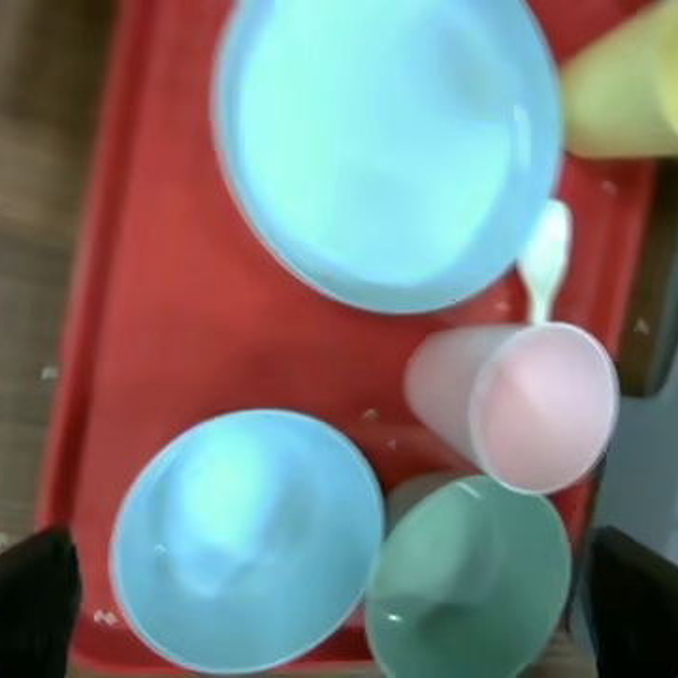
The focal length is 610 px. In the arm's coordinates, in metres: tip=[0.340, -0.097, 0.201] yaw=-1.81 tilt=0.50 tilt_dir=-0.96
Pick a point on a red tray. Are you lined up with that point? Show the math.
Red tray: at (204, 338)
Going straight down, the gripper lands at: (184, 374)
Error right in the image ≈ 0.010 m
Error up in the image ≈ 0.017 m
Image right, in the arm's axes = (cos(yaw), sin(yaw)) = (cos(-1.81), sin(-1.81)) = (-0.237, -0.972)
Image up, in the arm's axes = (-sin(yaw), cos(yaw)) = (0.972, -0.237)
Move = error right × image right + error up × image up = 0.010 × (-0.237, -0.972) + 0.017 × (0.972, -0.237) = (0.014, -0.014) m
Goal = tip + move = (0.340, -0.097) + (0.014, -0.014) = (0.354, -0.111) m
Length of the move = √(0.014² + (-0.014)²) = 0.01980 m
Lined up (within 0.02 m)? 0.01980 < 0.02, so yes
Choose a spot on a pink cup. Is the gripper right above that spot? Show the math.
Pink cup: at (513, 385)
Going straight down, the gripper lands at: (184, 374)
Error right in the image ≈ 0.161 m
Error up in the image ≈ -0.007 m
Image right, in the arm's axes = (cos(yaw), sin(yaw)) = (cos(-1.81), sin(-1.81)) = (-0.237, -0.972)
Image up, in the arm's axes = (-sin(yaw), cos(yaw)) = (0.972, -0.237)
Move = error right × image right + error up × image up = 0.161 × (-0.237, -0.972) + (-0.007) × (0.972, -0.237) = (-0.045, -0.155) m
Goal = tip + move = (0.340, -0.097) + (-0.045, -0.155) = (0.295, -0.252) m
Length of the move = √((-0.045)² + (-0.155)²) = 0.161 m
Lined up (within 0.02 m)? 0.161 ≥ 0.02, so no
